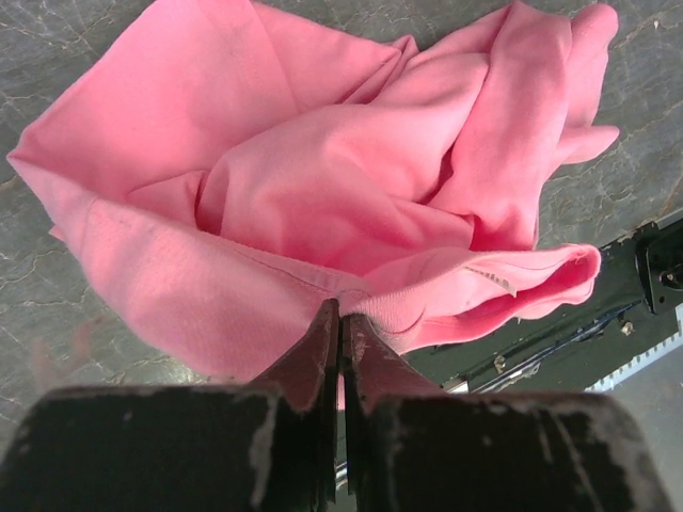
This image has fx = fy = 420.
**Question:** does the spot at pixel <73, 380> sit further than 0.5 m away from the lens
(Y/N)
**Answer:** N

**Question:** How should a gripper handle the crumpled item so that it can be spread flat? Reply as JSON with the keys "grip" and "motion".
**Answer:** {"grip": "pinch an edge of the fabric", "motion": "lift gently and pull the folds open"}

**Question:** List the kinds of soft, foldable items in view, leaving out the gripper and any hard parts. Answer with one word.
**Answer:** Cloth

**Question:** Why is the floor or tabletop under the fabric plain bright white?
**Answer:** It isn't; it's grey with veins.

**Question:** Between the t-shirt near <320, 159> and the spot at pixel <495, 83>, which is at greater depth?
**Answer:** The spot at pixel <495, 83> is the farther one.

